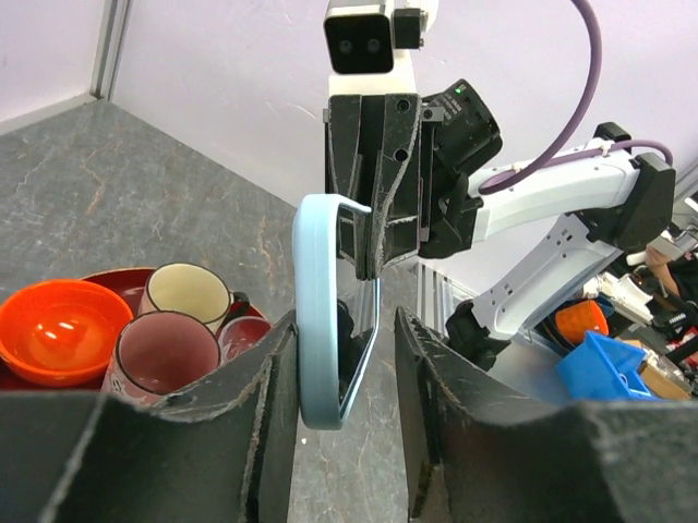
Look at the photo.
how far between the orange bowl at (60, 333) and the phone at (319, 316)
~16.0 in

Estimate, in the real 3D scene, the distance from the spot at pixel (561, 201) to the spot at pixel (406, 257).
~9.5 in

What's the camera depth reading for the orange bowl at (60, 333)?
~16.3 in

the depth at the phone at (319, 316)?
~4.9 in

